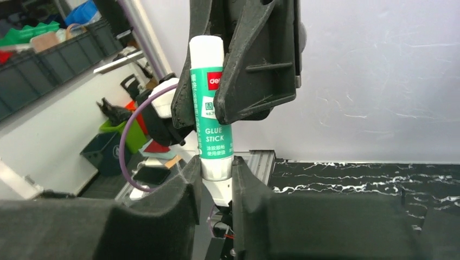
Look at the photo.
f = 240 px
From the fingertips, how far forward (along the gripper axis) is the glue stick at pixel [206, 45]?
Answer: 1 in more.
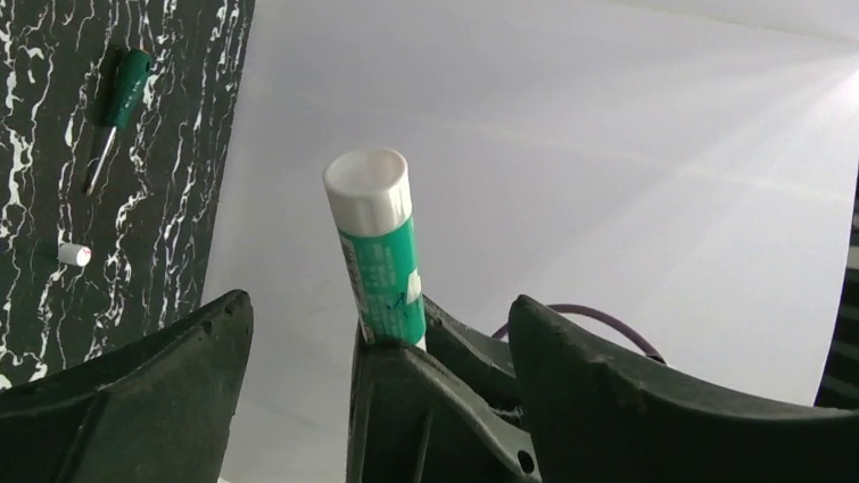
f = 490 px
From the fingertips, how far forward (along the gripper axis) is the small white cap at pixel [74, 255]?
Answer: 8 in more.
